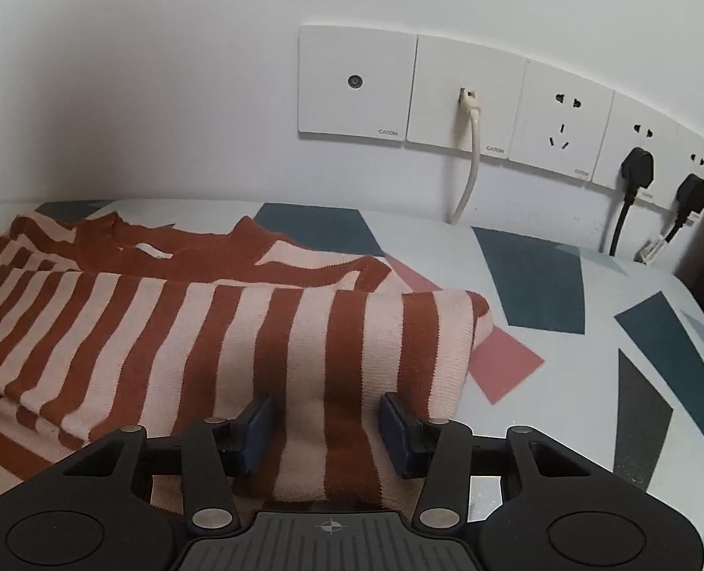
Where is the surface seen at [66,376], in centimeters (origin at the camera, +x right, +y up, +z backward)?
(-14.7, -4.5, -15.5)

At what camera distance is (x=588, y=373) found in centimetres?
20.2

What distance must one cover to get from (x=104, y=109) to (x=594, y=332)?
45.2 cm

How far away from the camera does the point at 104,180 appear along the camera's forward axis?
322 mm

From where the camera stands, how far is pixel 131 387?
154mm

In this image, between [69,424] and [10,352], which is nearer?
[69,424]

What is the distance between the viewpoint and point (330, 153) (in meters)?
0.30

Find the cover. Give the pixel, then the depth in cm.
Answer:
(578, 367), 20.6 cm

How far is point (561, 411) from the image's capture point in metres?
0.18

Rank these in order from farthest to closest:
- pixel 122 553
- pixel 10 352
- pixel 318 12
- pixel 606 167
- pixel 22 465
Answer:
pixel 606 167 → pixel 318 12 → pixel 10 352 → pixel 22 465 → pixel 122 553

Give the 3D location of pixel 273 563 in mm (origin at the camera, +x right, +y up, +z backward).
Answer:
(-11, -39, -43)

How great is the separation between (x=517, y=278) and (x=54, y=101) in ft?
1.53

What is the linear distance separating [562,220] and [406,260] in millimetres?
172

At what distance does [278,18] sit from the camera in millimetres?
238

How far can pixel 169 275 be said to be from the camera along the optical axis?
23.0 centimetres

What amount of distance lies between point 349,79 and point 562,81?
0.558ft

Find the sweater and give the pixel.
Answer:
(138, 326)

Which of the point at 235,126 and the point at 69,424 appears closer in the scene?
the point at 69,424

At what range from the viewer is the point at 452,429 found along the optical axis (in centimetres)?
9.0
